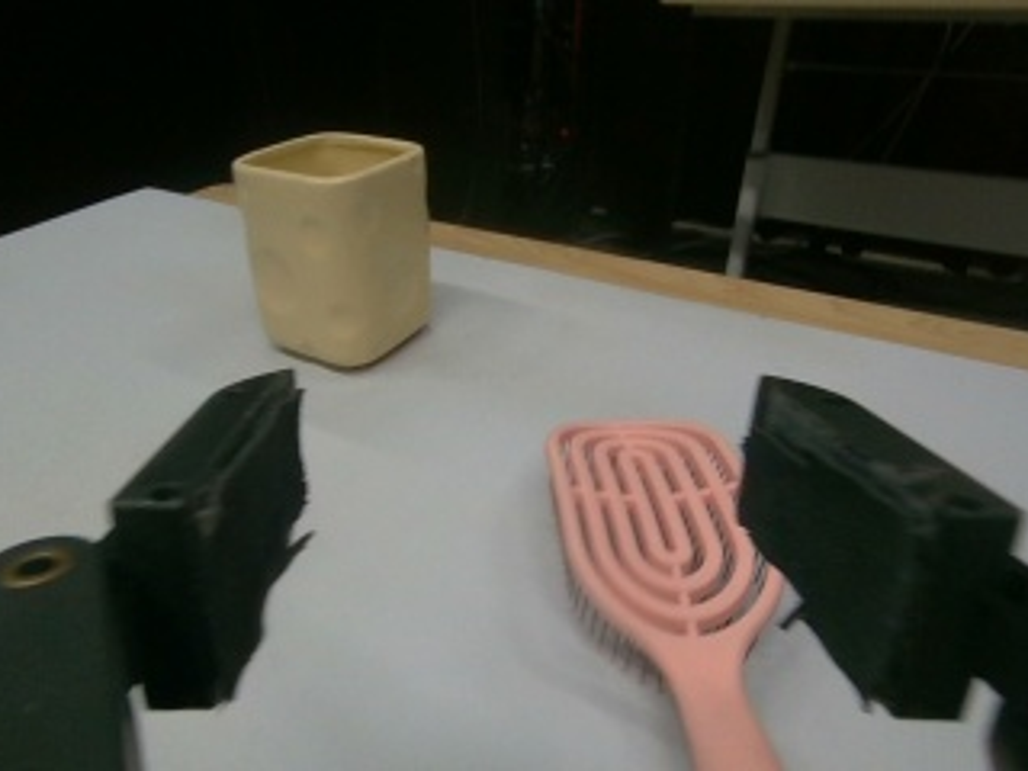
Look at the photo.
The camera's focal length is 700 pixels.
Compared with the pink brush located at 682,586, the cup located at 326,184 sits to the left in the photo.
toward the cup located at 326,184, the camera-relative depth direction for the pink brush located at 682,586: farther
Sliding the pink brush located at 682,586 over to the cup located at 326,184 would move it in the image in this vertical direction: up.
